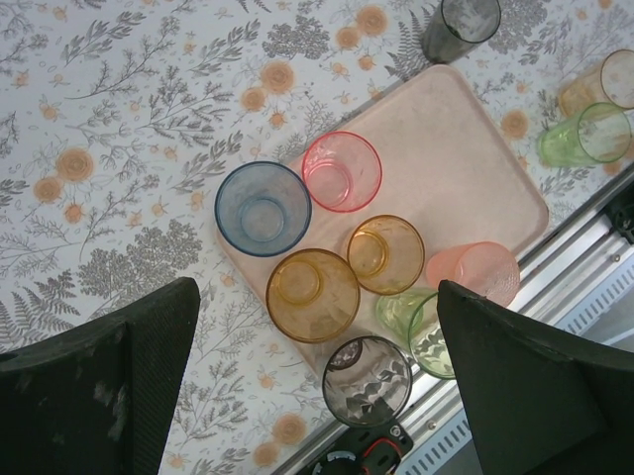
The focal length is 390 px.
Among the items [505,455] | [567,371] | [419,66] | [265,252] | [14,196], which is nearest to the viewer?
[567,371]

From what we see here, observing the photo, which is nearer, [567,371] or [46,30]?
[567,371]

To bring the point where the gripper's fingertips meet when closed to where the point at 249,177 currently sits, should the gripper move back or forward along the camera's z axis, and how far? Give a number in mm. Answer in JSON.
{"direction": "forward", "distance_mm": 200}

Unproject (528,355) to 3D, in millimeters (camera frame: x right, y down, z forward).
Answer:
(47, 26, 85)

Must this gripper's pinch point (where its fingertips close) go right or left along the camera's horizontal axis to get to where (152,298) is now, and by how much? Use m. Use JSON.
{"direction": "left", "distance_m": 0.050}

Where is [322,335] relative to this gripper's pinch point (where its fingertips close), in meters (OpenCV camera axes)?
(0.007, 0.067, 0.193)

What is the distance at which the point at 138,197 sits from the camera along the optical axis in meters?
0.456

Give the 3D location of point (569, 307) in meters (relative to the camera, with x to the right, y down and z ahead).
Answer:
(0.355, 0.096, 0.533)

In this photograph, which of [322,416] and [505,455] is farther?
[322,416]

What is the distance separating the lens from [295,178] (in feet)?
1.119

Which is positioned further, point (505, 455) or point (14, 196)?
point (14, 196)

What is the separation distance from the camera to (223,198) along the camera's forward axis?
0.336 metres

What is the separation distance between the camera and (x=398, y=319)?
1.284ft

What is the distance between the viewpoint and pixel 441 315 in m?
0.145

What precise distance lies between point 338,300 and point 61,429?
0.293 meters

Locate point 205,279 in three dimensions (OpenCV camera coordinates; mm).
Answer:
(-129, 49, 465)

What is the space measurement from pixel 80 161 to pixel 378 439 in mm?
491

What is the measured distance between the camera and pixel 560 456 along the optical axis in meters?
0.075

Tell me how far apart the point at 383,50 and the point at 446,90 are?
9.7 cm

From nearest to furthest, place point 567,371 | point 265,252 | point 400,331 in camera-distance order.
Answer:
point 567,371
point 265,252
point 400,331

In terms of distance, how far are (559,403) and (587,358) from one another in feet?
0.034

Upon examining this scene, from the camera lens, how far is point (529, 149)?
1.736 ft

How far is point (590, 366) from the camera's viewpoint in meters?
0.066

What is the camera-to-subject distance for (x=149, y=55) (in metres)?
0.461

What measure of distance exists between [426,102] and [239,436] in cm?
48.3

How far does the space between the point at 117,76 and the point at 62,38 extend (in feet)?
0.242

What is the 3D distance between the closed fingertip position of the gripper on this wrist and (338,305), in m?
0.210
